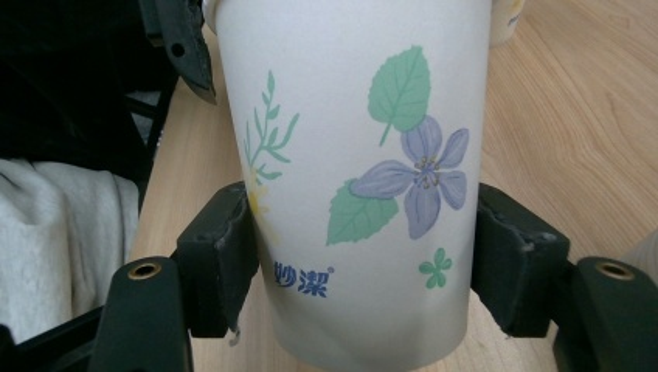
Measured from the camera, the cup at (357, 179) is 6.5 cm away.
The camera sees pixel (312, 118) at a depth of 6.3 cm.
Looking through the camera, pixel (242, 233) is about 7.7 cm away.
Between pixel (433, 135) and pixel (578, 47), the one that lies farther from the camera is pixel (578, 47).
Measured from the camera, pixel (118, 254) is 25.5 cm away.
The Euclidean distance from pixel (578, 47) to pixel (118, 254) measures 39.8 cm.
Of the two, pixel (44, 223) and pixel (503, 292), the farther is pixel (44, 223).
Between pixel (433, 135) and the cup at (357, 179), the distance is 1.7 cm.
